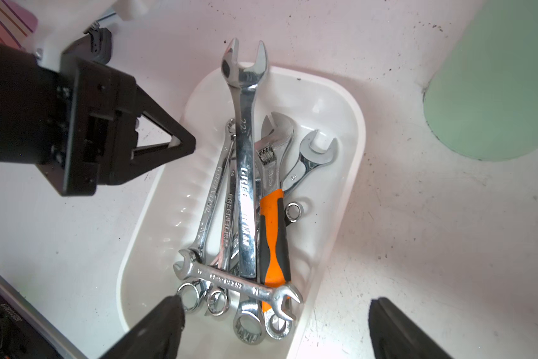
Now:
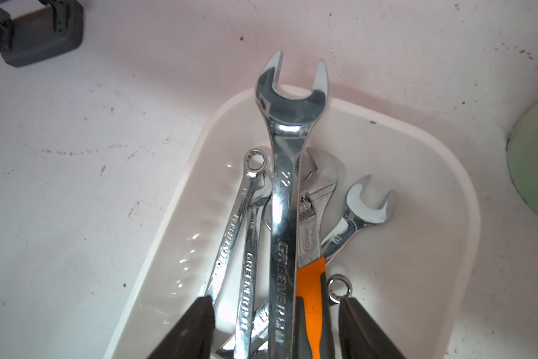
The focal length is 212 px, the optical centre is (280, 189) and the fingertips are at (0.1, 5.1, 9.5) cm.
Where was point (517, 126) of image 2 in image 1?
[430, 82]
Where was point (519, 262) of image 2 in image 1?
[434, 184]
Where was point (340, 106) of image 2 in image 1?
[277, 71]
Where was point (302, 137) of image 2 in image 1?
[252, 94]
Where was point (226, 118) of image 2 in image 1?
[204, 90]
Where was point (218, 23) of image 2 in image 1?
[207, 33]
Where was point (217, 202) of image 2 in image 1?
[206, 159]
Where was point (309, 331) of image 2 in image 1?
[268, 238]
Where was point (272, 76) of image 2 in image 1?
[231, 56]
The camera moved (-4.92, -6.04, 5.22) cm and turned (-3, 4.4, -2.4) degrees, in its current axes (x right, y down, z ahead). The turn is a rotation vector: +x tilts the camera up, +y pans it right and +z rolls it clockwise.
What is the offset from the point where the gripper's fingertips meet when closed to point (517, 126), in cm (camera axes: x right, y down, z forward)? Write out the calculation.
Match in image 1: (430, 82)
Lens distortion: small
Corrected for the turn = (430, 82) rotated by (3, -4.4, 2.4) degrees = (415, 80)
Parallax in x = 415 - 517 = -102 px
Pixels from centre = 415 - 280 = 135 px
Depth = (focal length * move right - pixels from centre * move ahead) / parallax = (212 * (-4.92) - 135 * 5.22) / (-102) = (-1043.04 - 704.7) / (-102) = -1747.74 / (-102) = 17.1 cm
Right of the camera ~ 19.2 cm
Down from the camera ~ -4.7 cm
From the fingertips = (right, down, depth) - fingertips = (19.2, -4.7, 17.1) - (0.1, 5.1, 9.5) = (19.1, -9.8, 7.6) cm
If I closed now, would that point be between the fingertips? no
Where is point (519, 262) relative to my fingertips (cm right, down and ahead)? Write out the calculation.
Match in image 1: (434, 184)
Lens distortion: small
Corrected for the turn = (434, 184) rotated by (3, -4.4, 2.4) degrees = (411, 179)
Parallax in x = 411 - 519 = -108 px
Pixels from centre = 411 - 280 = 131 px
Depth = (focal length * move right - pixels from centre * move ahead) / parallax = (212 * (-4.92) - 131 * 5.22) / (-108) = (-1043.04 - 683.82) / (-108) = -1726.86 / (-108) = 16.0 cm
Right of the camera ~ 18.0 cm
Down from the camera ~ 5.1 cm
From the fingertips = (right, down, depth) - fingertips = (18.0, 5.1, 16.0) - (0.1, 5.1, 9.5) = (17.9, 0.0, 6.5) cm
If I closed now, would that point be between the fingertips? no
